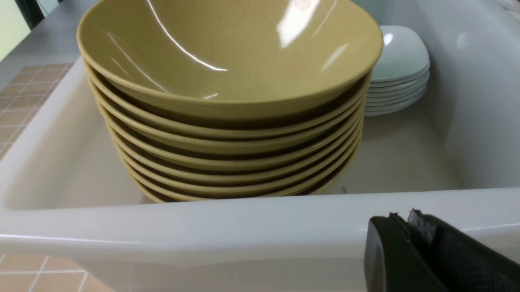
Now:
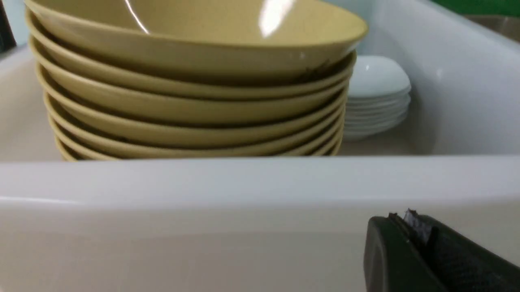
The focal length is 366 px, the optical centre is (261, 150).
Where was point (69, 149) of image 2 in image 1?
[137, 172]
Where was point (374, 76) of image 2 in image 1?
[396, 53]
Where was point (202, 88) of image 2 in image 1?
[241, 133]
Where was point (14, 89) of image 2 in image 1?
[78, 109]
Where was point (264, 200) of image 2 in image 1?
[295, 236]
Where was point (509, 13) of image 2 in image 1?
out of view
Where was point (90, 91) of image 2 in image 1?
[153, 136]
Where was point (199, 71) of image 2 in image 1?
[238, 120]
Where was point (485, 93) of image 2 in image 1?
[498, 82]
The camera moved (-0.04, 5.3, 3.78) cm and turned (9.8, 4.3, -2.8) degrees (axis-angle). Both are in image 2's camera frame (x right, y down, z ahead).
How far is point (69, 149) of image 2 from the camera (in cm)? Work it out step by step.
Match in image 1: (137, 172)
Lens distortion: small
Corrected for the turn = (137, 172) rotated by (-9.8, -4.3, 2.8) degrees = (99, 231)
Shift in y = 231 − 149 = 82 px
Pixels from centre = 231 − 150 = 81 px
Depth = (focal length × move down − pixels from centre × move ahead) ÷ shift = (366 × 5.3 − 81 × 3.78) ÷ 82 = (1939.8 − 306.18) ÷ 82 = 1633.62 ÷ 82 = 19.9 cm
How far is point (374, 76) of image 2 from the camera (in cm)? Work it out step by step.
Match in image 1: (396, 53)
Lens distortion: small
Corrected for the turn = (396, 53) rotated by (-9.8, -4.3, 2.8) degrees = (365, 125)
Shift in y = 125 − 76 = 49 px
Pixels from centre = 125 − 150 = -25 px
Depth = (focal length × move down − pixels from centre × move ahead) ÷ shift = (366 × 5.3 − (-25) × 3.78) ÷ 49 = (1939.8 − (-94.5)) ÷ 49 = 2034.3 ÷ 49 = 41.5 cm
